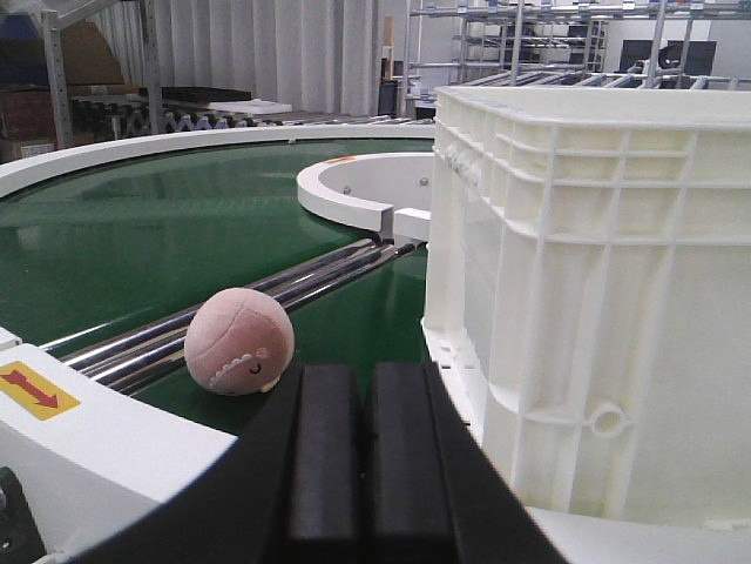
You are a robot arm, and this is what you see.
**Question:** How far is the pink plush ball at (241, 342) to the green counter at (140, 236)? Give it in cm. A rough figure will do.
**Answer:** About 45cm, straight-line.

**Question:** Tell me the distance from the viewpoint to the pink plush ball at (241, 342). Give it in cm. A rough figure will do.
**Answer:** The depth is 42cm.

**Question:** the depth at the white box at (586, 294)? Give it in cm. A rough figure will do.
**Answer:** That's 27cm.

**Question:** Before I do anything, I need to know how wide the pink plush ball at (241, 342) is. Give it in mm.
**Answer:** Just about 82mm.

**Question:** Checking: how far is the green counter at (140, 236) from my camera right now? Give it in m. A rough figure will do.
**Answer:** That's 0.81m.

